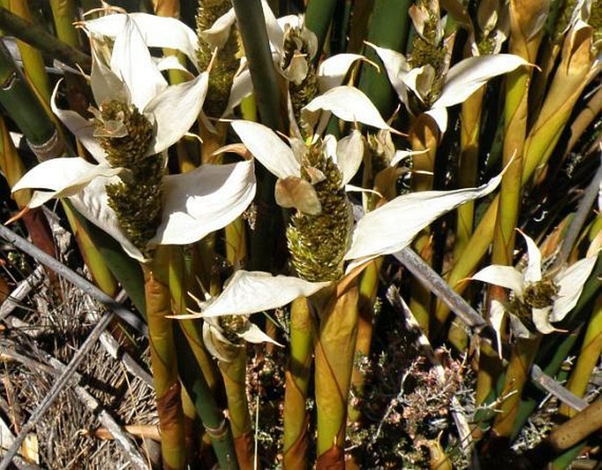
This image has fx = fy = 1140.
Operator: To grasp the green inflorescence cone seen at (141, 174), what opening width is needed? Tell me briefly.
Robot: The green inflorescence cone seen at (141, 174): about 0.024 m.
Operator: how long the green inflorescence cone seen at (141, 174) is? Tell me briefly.
Robot: around 0.066 m
Operator: Tell which is farther away: the green inflorescence cone seen at (141, 174) or the yellow-green stem seen at (424, 183). Answer in a sentence.
Robot: The yellow-green stem is farther.
Operator: check: width of the sunlit stem seen at (334, 370) < 0.03 m? Return a boolean.
Robot: True
Operator: Depth reading at the sunlit stem seen at (334, 370)? Tell me briefly.
Robot: Close to 0.528 m.
Operator: I want to know how far the sunlit stem seen at (334, 370) is from the yellow-green stem seen at (424, 183). Tell me briefly.
Robot: Roughly 0.169 m.
